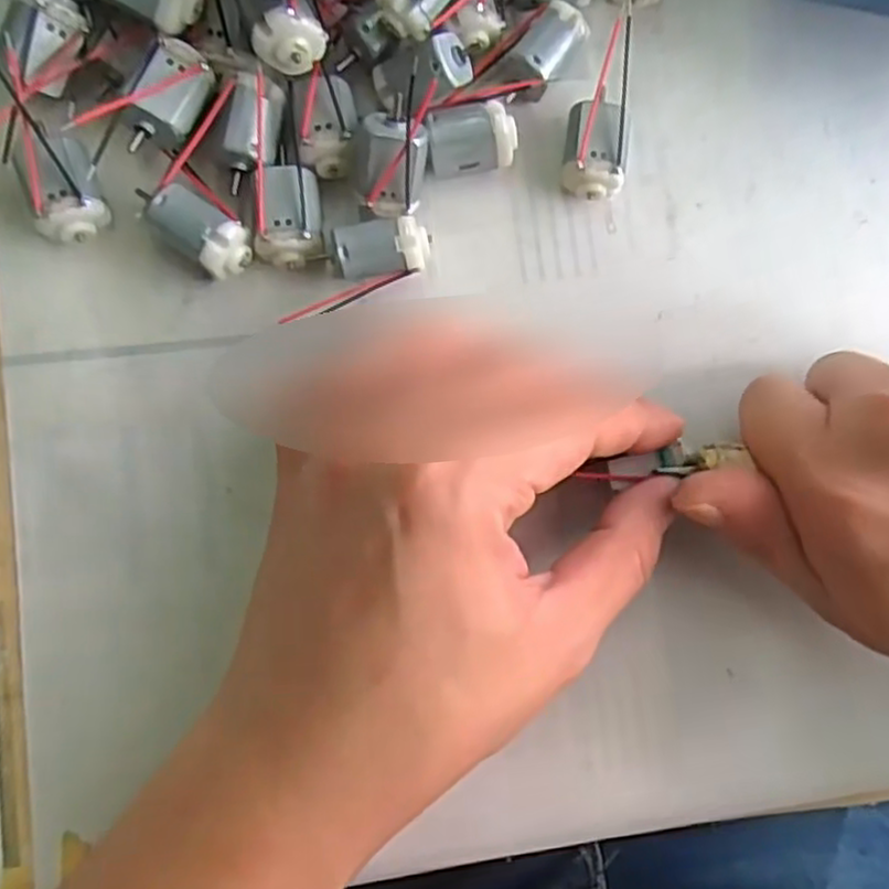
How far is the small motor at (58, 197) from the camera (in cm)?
22.8
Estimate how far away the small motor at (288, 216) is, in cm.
23.6
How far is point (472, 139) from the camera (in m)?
0.235
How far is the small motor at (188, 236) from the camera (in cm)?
23.1
